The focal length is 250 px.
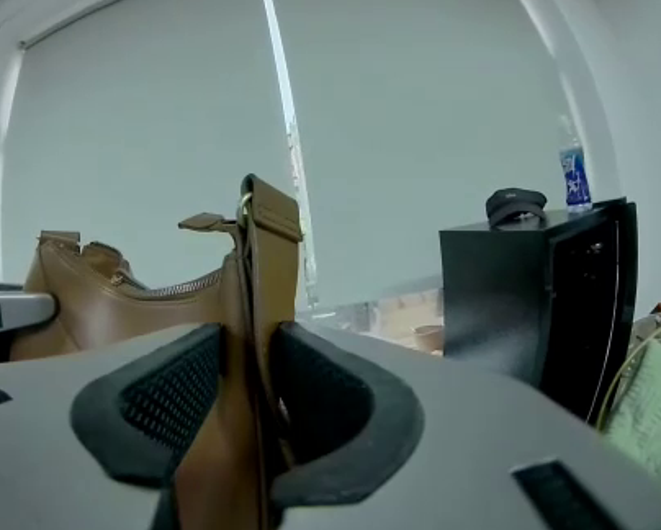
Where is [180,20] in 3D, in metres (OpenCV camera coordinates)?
(-0.648, -1.159, 0.649)

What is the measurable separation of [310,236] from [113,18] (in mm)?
1608

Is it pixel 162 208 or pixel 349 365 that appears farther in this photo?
pixel 162 208

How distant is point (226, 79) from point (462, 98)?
1.087m

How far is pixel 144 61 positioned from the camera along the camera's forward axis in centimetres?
65.6

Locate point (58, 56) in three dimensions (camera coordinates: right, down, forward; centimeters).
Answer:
(-148.1, -111.1, 48.2)

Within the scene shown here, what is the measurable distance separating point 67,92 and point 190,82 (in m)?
0.761

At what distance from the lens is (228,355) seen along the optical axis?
4.27 inches

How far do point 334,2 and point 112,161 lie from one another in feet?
4.357

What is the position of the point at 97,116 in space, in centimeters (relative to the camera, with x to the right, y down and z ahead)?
(-105.4, -64.3, 65.6)

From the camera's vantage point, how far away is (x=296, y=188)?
2.996ft

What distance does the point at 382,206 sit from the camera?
0.979 meters

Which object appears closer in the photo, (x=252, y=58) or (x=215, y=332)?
(x=215, y=332)

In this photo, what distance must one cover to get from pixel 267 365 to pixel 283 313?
0.025 meters

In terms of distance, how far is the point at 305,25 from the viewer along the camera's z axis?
784 millimetres

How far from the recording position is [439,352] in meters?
0.983

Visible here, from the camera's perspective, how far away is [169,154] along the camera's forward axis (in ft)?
2.562

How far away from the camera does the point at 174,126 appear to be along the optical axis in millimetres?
762

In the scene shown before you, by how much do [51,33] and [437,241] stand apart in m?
2.516

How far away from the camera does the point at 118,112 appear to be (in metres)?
0.681

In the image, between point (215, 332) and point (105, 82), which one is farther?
point (105, 82)
